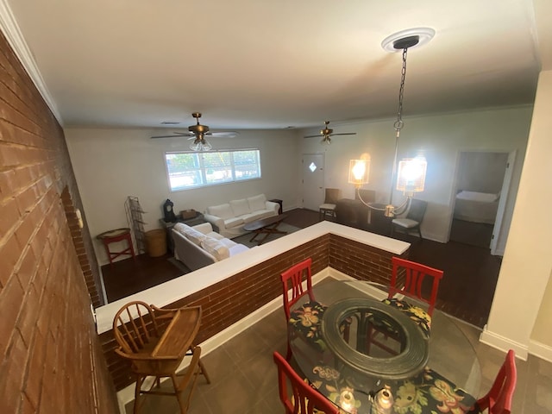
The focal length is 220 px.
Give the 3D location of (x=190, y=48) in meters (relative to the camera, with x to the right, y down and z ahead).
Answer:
(-0.45, -0.84, 1.17)

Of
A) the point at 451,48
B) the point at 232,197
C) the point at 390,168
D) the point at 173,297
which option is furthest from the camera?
the point at 232,197

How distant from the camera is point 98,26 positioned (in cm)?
94

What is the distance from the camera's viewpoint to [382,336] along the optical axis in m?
1.76

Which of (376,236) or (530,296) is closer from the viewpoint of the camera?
(530,296)

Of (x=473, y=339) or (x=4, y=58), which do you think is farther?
(x=473, y=339)

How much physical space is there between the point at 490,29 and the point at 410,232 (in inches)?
176

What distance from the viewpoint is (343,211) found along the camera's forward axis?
17.7ft

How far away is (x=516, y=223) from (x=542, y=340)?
116cm

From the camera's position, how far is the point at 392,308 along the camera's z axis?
1.81 m

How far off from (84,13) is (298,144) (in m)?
6.83

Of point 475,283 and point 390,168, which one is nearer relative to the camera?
point 475,283

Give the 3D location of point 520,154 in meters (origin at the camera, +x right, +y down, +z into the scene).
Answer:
(3.87, -0.83, 3.51)

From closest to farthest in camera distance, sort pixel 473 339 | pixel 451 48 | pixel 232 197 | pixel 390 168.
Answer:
1. pixel 451 48
2. pixel 473 339
3. pixel 390 168
4. pixel 232 197

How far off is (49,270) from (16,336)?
45 centimetres

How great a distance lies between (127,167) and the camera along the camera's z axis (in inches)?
178

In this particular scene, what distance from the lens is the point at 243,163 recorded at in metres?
6.37

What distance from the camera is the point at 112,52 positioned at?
46.4 inches

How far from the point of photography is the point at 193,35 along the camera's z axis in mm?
1051

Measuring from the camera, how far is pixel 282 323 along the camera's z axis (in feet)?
8.17

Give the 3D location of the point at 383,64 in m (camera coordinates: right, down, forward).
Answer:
(0.72, -0.96, 1.49)

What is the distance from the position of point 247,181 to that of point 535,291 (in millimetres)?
5679

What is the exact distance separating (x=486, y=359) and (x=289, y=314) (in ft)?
6.25
